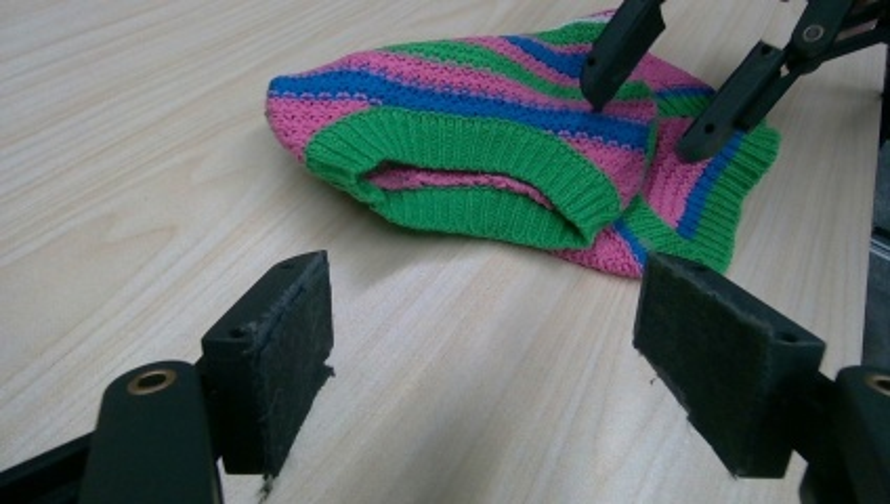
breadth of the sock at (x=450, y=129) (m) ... 0.083
